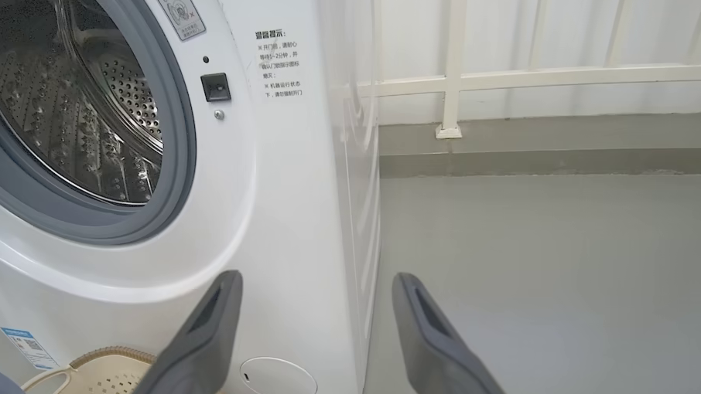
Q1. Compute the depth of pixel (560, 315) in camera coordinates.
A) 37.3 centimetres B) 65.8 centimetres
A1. B)

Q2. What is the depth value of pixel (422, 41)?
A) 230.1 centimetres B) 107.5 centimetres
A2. B)

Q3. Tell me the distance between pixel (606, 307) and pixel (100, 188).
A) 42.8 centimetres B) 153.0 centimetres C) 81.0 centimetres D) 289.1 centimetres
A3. C)

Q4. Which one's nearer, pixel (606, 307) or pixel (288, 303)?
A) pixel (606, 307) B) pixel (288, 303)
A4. B)

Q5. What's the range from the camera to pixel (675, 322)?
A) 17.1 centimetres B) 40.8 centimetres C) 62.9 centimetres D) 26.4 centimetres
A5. C)

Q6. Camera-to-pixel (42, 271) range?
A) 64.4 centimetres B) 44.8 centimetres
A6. B)

